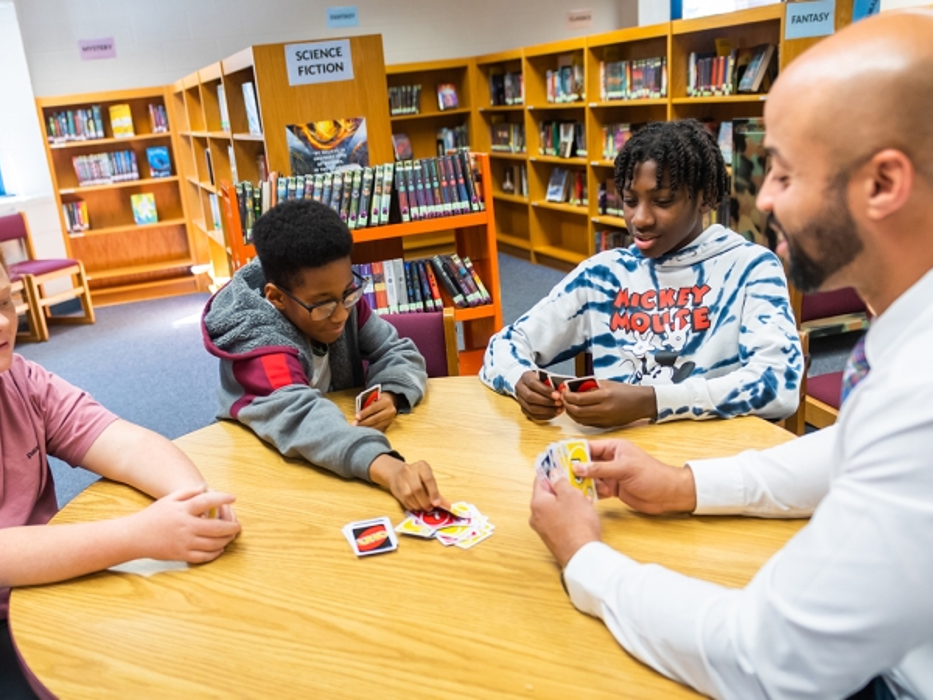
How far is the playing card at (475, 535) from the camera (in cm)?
134.4
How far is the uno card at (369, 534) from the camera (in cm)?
135.4
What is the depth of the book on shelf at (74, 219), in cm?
773.4
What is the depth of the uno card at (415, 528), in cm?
137.5
